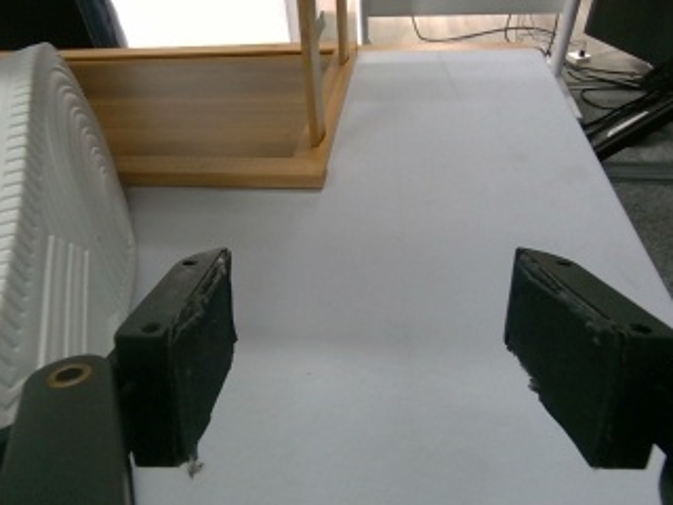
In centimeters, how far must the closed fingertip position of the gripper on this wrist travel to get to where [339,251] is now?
13.0

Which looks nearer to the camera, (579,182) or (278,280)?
(278,280)

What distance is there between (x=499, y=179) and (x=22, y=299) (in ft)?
0.817

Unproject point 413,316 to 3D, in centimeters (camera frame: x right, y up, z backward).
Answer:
(3.5, -2.9, -20.8)

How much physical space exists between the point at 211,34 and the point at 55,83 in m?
1.891

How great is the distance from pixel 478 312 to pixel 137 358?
17.0 cm

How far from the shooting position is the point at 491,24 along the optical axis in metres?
2.146

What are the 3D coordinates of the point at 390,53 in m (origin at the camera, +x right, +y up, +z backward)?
(0.050, 0.187, -0.430)

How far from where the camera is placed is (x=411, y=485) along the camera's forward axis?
6.16 inches

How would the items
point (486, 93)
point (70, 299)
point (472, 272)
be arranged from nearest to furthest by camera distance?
1. point (70, 299)
2. point (472, 272)
3. point (486, 93)

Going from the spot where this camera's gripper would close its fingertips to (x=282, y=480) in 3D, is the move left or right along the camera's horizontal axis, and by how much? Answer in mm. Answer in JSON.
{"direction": "left", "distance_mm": 26}

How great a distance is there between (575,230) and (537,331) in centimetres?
18.2

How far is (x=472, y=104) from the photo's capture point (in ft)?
1.145

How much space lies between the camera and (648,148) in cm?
136.7

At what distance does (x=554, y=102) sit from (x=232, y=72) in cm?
27.2

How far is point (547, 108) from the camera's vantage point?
339mm

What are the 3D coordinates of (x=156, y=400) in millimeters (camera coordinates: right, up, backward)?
(-27, -22, -69)

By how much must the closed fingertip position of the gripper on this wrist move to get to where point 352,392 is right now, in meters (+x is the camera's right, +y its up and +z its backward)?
(-0.001, -0.050, -0.071)

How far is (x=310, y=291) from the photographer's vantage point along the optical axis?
0.732 ft

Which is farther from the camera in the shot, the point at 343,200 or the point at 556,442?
the point at 343,200

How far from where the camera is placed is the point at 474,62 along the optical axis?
40.6 centimetres

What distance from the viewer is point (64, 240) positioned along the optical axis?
15.1cm

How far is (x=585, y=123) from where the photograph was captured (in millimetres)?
1525

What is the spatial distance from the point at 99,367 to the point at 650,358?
0.080 m

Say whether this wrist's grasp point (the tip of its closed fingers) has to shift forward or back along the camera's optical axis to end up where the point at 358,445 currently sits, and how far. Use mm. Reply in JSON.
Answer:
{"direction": "forward", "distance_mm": 55}

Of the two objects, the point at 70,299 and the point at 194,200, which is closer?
the point at 70,299

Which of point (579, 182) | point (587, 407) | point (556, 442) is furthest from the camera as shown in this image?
point (579, 182)
